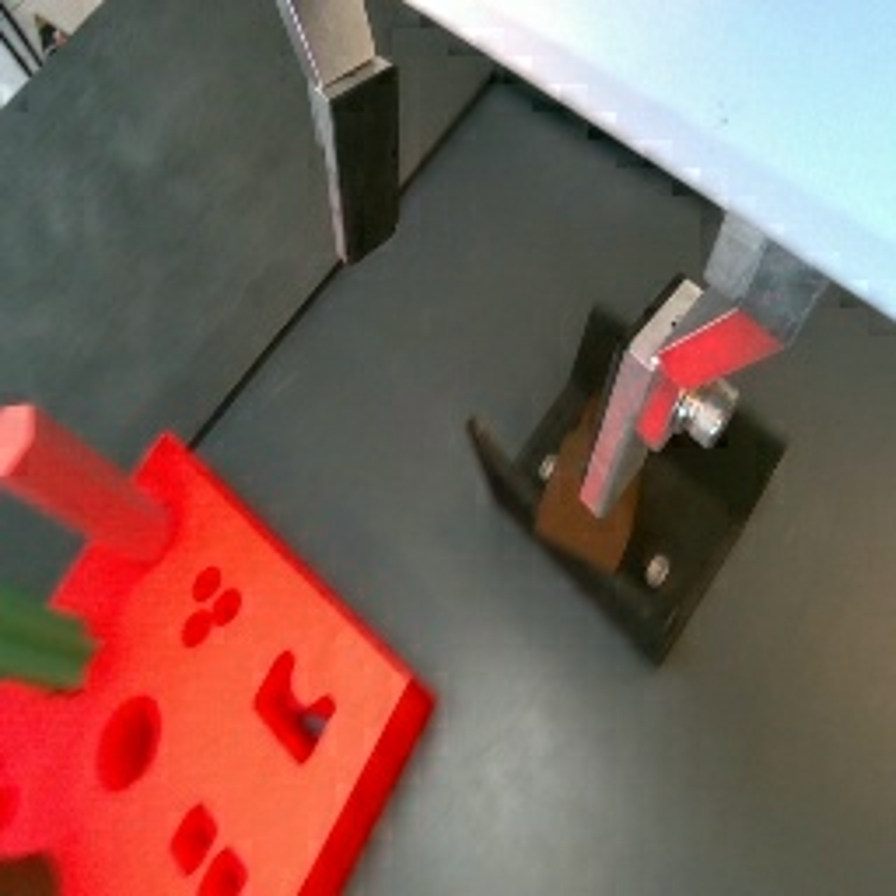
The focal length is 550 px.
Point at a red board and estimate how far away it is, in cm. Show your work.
Location: (236, 729)
Endpoints: (98, 653), (373, 821)
Size in the image = √((373 − 98)² + (821 − 653)²) = 322 px
Physical size ≈ 18.4 cm
Distance from the camera = focal length × physical size / size in the image = 550 × 18.4 / 322 = 31.4 cm
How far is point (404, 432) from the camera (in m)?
0.38
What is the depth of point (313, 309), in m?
0.45
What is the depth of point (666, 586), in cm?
29.3
